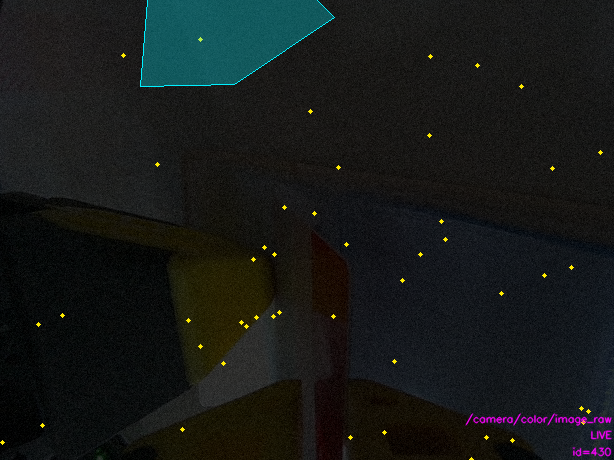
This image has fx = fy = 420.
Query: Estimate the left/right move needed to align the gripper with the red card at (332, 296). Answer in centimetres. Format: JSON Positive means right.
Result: {"right_cm": 0.2}
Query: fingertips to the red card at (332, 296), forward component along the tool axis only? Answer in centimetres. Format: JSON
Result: {"answer_cm": 1.7}
